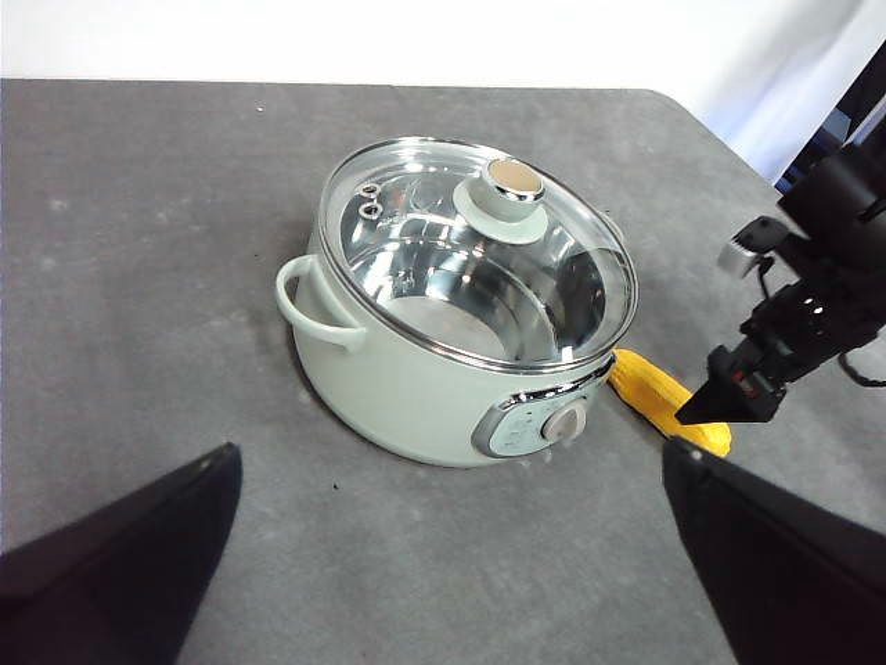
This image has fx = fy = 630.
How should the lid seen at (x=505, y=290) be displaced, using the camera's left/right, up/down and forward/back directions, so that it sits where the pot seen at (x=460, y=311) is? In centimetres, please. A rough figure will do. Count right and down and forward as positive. (-4, 2, 2)
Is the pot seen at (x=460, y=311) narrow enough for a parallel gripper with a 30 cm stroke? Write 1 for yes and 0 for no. 1
